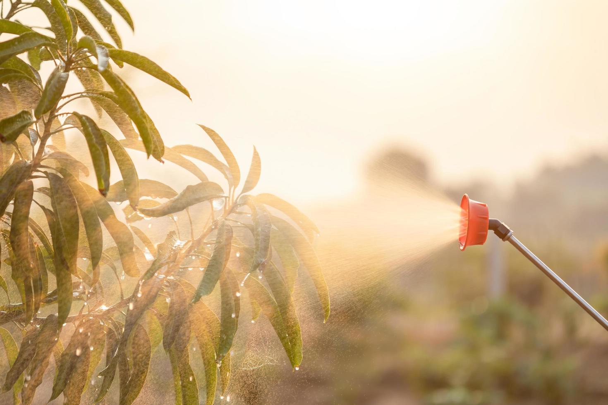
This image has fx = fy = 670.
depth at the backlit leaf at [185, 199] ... 29.0 inches
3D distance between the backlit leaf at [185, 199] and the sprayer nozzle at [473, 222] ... 13.4 inches
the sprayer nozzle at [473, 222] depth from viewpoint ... 31.7 inches
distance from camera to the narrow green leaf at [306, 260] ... 31.6 inches
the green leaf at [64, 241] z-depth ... 28.0 inches
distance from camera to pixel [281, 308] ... 31.0 inches
